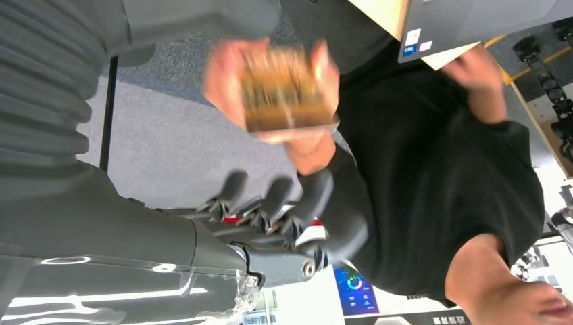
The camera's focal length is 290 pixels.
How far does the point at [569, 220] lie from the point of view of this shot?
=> It's roughly 159cm from the lens.
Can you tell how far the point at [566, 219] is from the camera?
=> Somewhere near 160cm.
